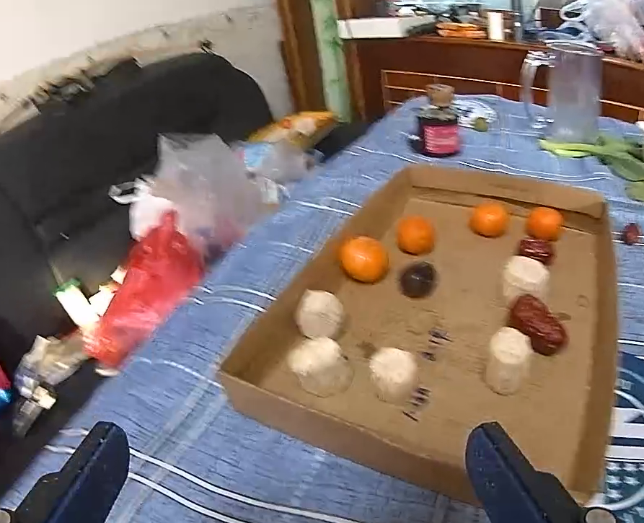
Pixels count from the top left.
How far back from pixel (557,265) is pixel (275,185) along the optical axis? 0.749 m.
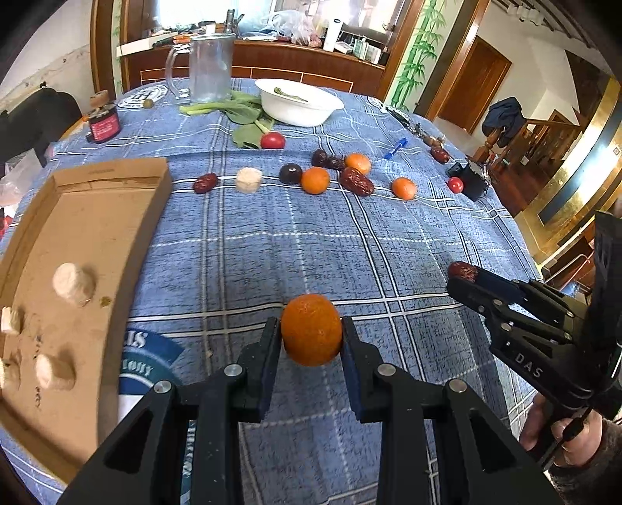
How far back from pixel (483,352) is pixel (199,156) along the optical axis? 0.057 m.
